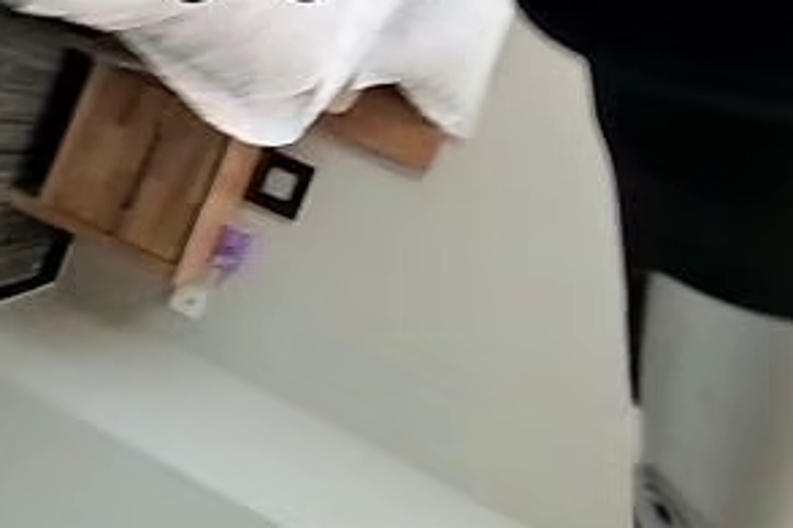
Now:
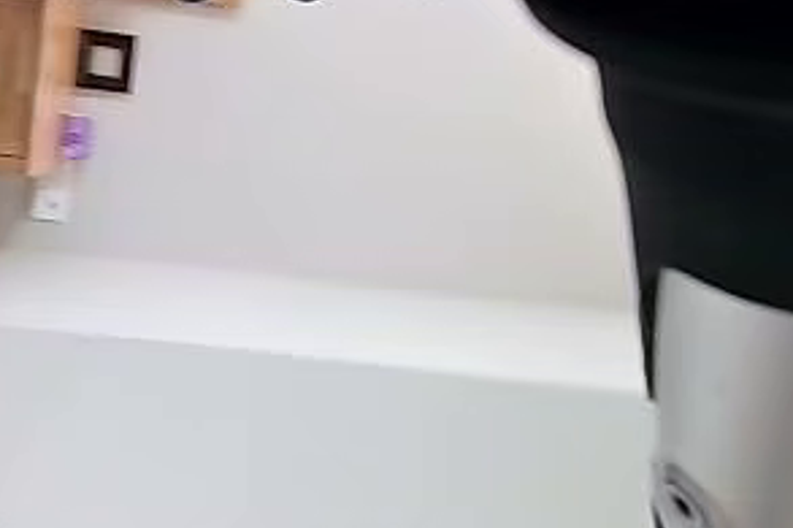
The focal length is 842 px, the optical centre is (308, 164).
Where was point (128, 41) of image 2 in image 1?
[307, 172]
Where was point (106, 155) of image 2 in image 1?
[254, 272]
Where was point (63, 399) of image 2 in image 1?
[130, 511]
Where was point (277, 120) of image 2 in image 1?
[424, 280]
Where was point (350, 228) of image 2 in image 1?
[468, 413]
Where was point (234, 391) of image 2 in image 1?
out of view
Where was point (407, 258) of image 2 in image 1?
[519, 465]
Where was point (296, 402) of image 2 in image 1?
out of view
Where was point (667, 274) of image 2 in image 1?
on the gripper
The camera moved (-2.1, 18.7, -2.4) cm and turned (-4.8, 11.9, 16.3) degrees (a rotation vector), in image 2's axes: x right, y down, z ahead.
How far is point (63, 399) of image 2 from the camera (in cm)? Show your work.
Match in image 1: (130, 511)
Lens distortion: small
Corrected for the turn = (130, 511) rotated by (4.8, -11.9, -16.3) degrees = (48, 509)
Shift in y = 509 - 399 = 110 px
Pixels from centre = 509 - 164 = 345 px
Depth = (focal length · move down - pixels from centre · move ahead) / shift = (842 · 18.7 - 345 · (-2.4)) / 110 = (15745.4 - (-828)) / 110 = 16573.4 / 110 = 150.7 cm
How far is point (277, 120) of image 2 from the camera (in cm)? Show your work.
Match in image 1: (424, 280)
Lens distortion: small
Corrected for the turn = (424, 280) rotated by (4.8, -11.9, -16.3) degrees = (268, 197)
Shift in y = 197 - 120 = 77 px
Pixels from centre = 197 - 164 = 33 px
Depth = (focal length · move down - pixels from centre · move ahead) / shift = (842 · 18.7 - 33 · (-2.4)) / 77 = (15745.4 - (-79.2)) / 77 = 15824.6 / 77 = 205.5 cm
